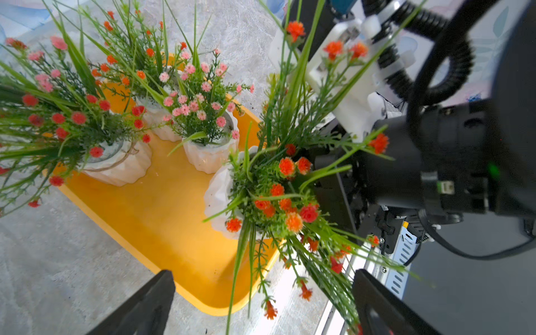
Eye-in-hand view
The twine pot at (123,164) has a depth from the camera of 262 mm.
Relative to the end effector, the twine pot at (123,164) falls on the left.
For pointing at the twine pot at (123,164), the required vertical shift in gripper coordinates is down.
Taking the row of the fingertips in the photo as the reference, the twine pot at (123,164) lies above it.
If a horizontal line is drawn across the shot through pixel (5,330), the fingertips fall above it.
